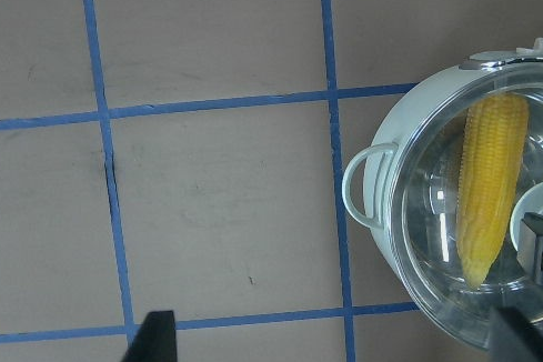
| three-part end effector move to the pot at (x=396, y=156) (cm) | right by 7.5, up by 1.5 and forward by 25.6 |
